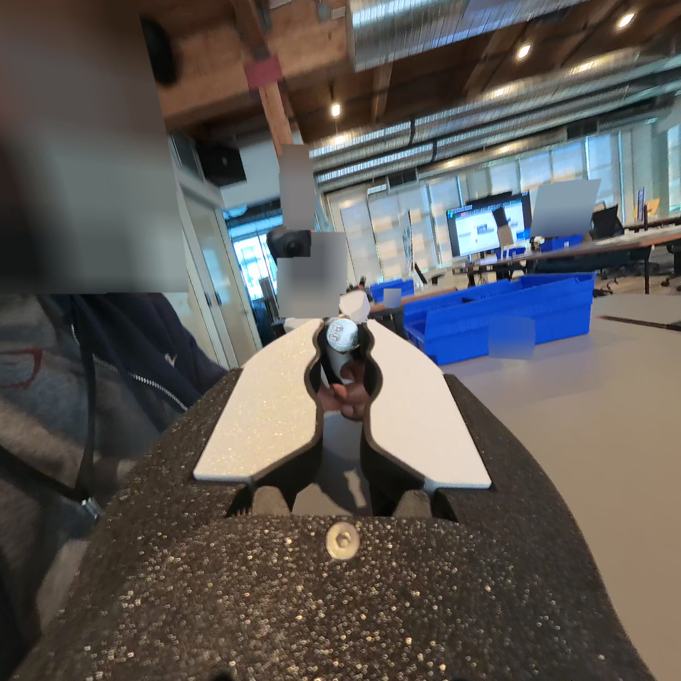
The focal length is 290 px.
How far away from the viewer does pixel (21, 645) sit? 14.9 cm.
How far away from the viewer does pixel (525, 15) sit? 225.1 cm.
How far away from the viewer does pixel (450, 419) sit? 7.9 cm.
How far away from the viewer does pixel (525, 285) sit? 65.2 cm.
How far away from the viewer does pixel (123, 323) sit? 29.4 cm.
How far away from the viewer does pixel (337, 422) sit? 40.3 cm.
